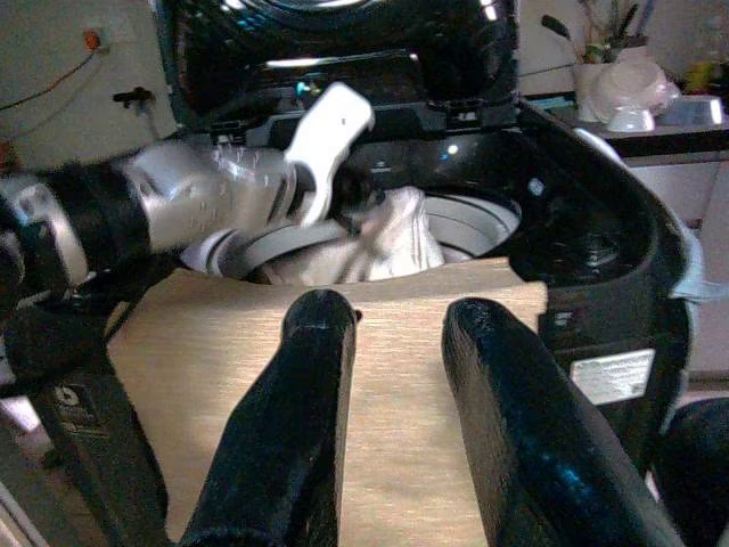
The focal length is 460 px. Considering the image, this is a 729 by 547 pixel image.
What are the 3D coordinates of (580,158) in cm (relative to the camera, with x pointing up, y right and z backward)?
(11.6, 22.7, -47.7)

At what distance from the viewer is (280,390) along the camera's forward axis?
0.216ft

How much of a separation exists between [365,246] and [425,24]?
296 millimetres

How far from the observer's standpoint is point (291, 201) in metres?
0.362

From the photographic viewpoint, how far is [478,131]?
2.121ft

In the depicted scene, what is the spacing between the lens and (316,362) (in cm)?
7.2

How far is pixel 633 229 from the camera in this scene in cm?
36.8

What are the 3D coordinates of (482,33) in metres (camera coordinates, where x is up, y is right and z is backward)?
(0.309, 0.156, -0.597)

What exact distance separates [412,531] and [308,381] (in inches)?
15.98

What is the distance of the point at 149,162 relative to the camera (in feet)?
0.924

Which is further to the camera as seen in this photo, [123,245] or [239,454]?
[123,245]

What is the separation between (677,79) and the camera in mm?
1224

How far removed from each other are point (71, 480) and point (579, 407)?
1.769 feet

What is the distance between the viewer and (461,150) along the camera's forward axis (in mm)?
650

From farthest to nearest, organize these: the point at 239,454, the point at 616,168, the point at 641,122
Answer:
the point at 641,122, the point at 616,168, the point at 239,454

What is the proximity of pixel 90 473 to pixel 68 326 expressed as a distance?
16.5cm

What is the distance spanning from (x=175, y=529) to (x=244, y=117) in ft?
1.700

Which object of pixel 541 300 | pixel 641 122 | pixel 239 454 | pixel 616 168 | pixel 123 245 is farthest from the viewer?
pixel 641 122

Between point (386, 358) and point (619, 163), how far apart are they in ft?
1.024

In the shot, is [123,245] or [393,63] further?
[393,63]

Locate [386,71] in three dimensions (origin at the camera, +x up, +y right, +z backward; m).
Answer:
(0.267, 0.032, -0.616)

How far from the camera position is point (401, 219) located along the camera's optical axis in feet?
1.911

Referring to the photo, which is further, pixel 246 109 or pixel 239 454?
pixel 246 109
